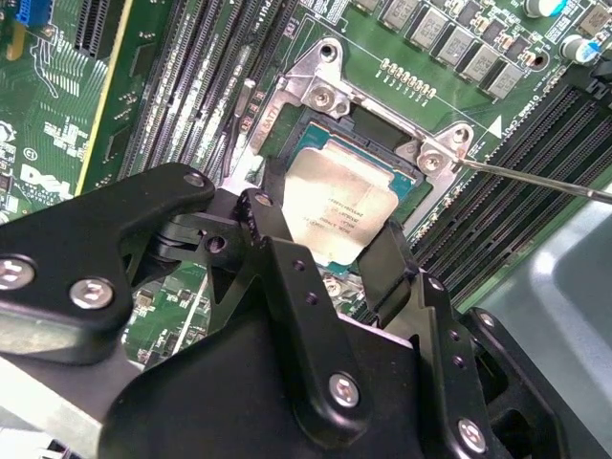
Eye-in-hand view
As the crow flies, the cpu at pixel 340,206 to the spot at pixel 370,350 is 7.1 cm.
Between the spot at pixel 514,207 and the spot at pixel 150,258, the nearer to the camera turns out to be the spot at pixel 150,258.
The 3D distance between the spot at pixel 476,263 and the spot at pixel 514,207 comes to 2.9 cm.
